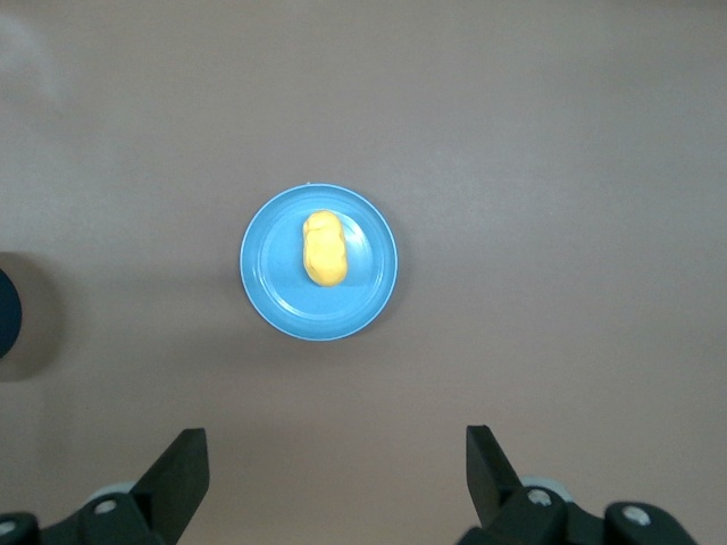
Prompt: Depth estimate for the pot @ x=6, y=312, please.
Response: 553 mm

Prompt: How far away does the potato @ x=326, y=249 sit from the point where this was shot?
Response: 525 mm

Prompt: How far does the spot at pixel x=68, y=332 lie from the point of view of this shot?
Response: 587 mm

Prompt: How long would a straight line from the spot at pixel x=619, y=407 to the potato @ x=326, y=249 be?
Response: 448 mm

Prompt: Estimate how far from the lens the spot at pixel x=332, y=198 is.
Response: 563 mm

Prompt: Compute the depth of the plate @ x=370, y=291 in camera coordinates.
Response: 568 mm

